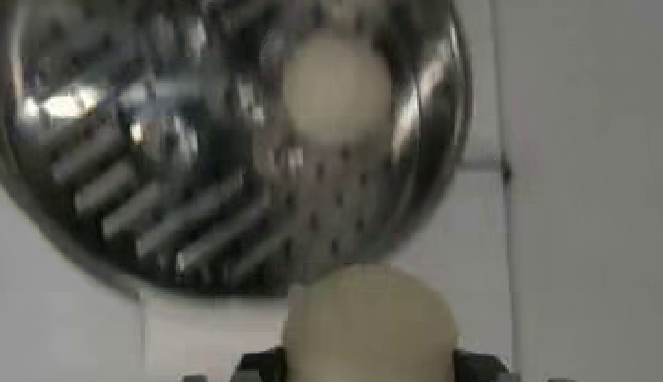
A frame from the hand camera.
**Along the viewing direction, how far away is the baozi at (366, 340)? No need to be exact.**
I'd say 22 cm.

**From the viewpoint of this shot, is the steamer at (96, 101) under 20 cm away? (yes/no)**
No.

**What is the distance between the camera and the point at (427, 258)? No need to be exact.**
Looks like 58 cm.

